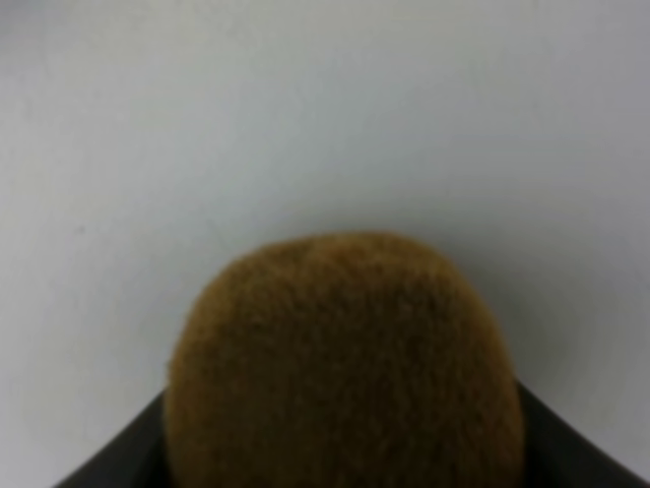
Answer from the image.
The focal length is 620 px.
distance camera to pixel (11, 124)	114 millimetres
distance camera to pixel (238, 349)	90 millimetres
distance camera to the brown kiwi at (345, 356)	88 millimetres
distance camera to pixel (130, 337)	127 millimetres
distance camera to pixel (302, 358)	88 millimetres
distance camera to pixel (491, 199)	121 millimetres
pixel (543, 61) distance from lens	114 millimetres
